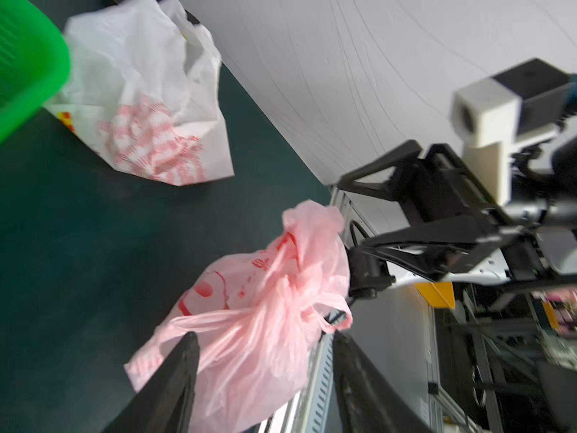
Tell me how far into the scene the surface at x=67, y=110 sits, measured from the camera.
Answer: 26.3 cm from the camera.
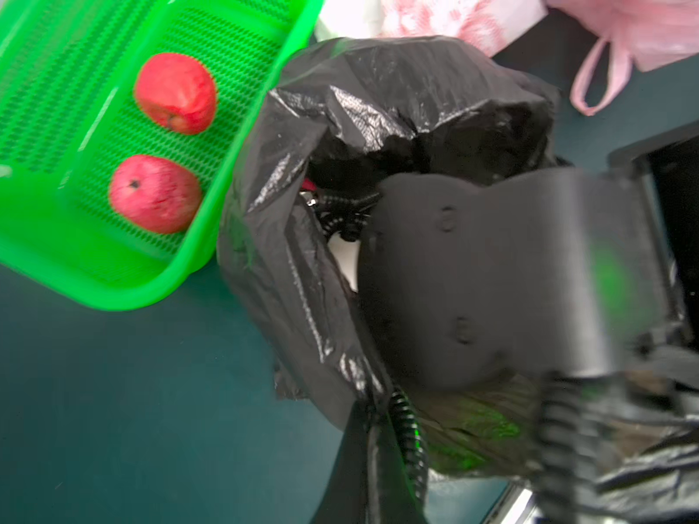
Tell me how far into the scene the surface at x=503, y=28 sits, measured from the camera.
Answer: 29.2 cm from the camera.
